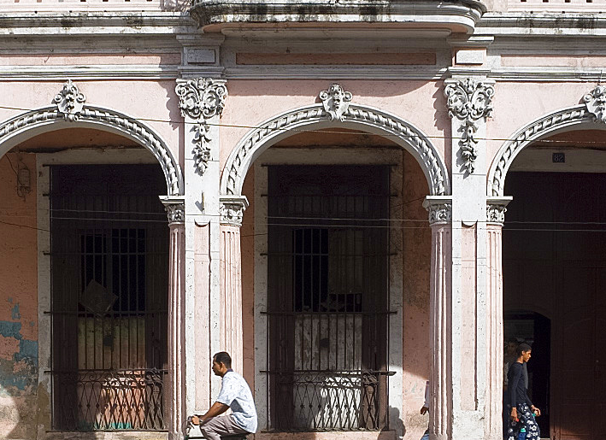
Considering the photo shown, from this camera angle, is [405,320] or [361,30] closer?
[361,30]

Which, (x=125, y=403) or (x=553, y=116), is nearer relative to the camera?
(x=553, y=116)

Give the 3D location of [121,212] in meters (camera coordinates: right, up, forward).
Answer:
(-2.36, 0.10, 15.08)

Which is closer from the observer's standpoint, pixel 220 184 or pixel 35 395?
pixel 220 184

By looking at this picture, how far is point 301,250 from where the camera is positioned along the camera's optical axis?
589 inches

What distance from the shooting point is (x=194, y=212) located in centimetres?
1265

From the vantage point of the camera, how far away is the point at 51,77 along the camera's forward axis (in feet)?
42.0

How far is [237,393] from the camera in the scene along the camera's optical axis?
415 inches

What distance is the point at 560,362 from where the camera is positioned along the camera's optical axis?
15.0 metres

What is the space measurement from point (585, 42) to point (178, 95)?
4.51 m

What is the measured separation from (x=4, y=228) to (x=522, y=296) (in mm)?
6787

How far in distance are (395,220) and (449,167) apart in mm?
2337

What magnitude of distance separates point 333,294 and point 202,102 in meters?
3.54

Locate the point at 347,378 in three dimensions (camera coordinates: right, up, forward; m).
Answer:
(0.57, -2.05, 14.86)

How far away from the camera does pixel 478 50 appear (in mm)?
12628

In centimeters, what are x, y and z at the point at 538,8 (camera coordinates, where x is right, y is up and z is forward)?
(260, 233, 1267)

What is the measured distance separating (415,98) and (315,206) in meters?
2.72

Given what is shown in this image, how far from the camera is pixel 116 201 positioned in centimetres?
1511

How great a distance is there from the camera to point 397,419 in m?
14.8

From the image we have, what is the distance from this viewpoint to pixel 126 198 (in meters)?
15.1

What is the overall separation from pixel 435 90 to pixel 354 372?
4.09 meters
